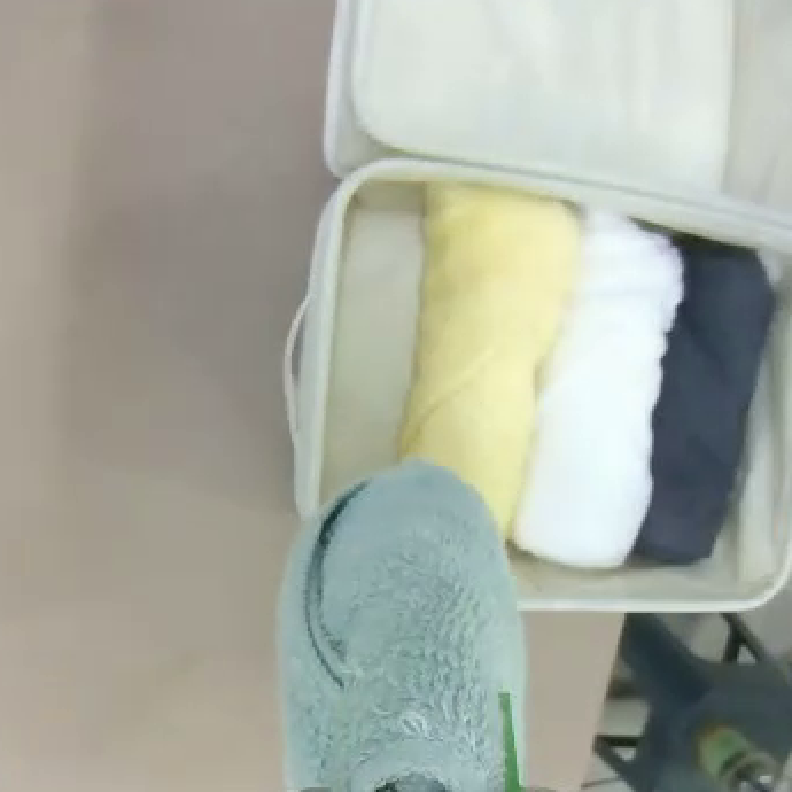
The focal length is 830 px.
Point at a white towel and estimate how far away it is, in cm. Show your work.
Pixel: (586, 492)
Edge pixels: (541, 380), (654, 401)
Apparent span = √((654 − 541)² + (401 − 380)²) = 115 px
True span ≈ 6.8 cm
Distance = focal length × true span ÷ apparent span = 830 × 6.8 ÷ 115 = 49.1 cm
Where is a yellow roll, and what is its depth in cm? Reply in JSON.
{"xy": [501, 249], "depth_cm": 43.4}
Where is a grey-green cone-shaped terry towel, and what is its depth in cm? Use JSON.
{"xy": [398, 611], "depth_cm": 15.4}
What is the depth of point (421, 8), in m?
0.451
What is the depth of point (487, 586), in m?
0.171
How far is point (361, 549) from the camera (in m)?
0.186
